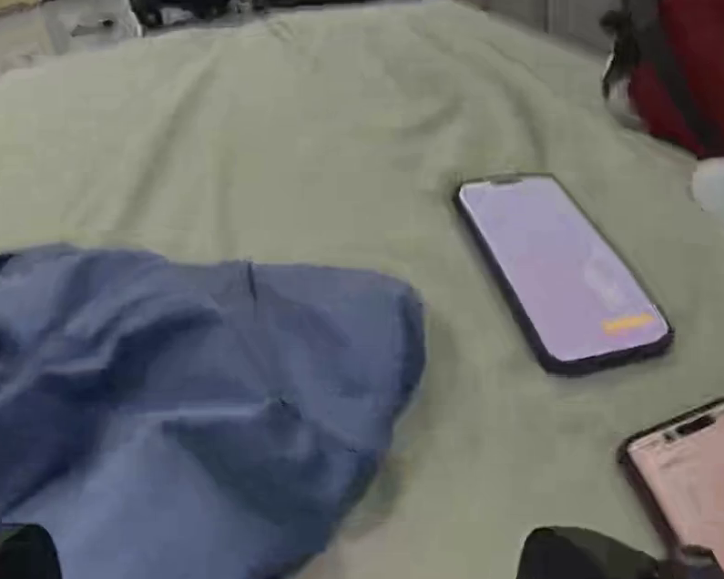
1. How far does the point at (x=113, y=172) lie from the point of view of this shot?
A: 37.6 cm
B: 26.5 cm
A: 37.6 cm
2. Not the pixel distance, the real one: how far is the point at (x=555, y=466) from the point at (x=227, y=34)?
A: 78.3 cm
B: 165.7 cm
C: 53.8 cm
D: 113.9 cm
A: 78.3 cm
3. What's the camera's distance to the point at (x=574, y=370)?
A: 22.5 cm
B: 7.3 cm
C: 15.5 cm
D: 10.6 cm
A: 22.5 cm
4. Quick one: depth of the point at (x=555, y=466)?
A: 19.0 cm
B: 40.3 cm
A: 19.0 cm
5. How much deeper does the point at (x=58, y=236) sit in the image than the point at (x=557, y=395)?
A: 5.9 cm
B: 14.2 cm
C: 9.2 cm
C: 9.2 cm
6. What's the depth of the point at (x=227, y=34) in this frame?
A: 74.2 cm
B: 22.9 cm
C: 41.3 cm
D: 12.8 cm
A: 74.2 cm
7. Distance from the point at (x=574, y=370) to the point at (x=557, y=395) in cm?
1.7 cm
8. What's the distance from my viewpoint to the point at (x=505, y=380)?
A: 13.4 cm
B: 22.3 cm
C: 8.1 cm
B: 22.3 cm
